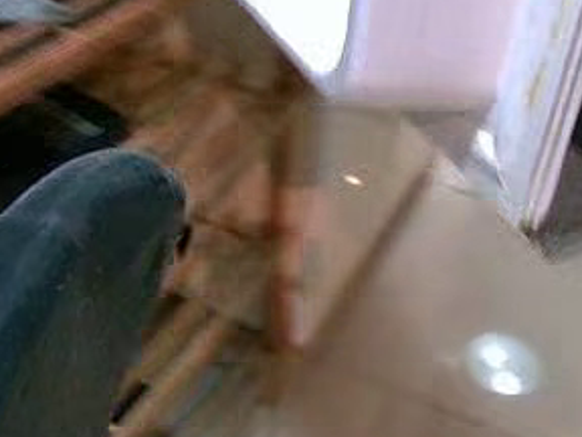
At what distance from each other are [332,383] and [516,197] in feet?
2.441

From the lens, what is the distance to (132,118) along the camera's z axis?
663mm

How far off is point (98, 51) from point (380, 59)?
22.5 centimetres

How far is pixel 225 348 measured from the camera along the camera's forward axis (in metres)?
0.919

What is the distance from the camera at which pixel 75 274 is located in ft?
0.249

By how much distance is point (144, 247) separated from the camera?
9.6 centimetres

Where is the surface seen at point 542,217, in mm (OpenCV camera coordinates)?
(90, 0, 288)

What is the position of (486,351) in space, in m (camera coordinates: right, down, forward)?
(0.250, 0.167, 1.051)

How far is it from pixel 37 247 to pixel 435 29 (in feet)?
0.765

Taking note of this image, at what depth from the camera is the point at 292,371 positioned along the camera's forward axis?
1.013m

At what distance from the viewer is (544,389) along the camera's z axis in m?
1.008

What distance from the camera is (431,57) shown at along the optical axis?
29.0cm

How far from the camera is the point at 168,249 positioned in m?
0.105

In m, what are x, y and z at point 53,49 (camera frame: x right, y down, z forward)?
(-0.125, -0.090, 0.438)

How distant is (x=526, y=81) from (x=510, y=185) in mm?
39

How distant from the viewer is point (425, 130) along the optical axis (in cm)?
32.5
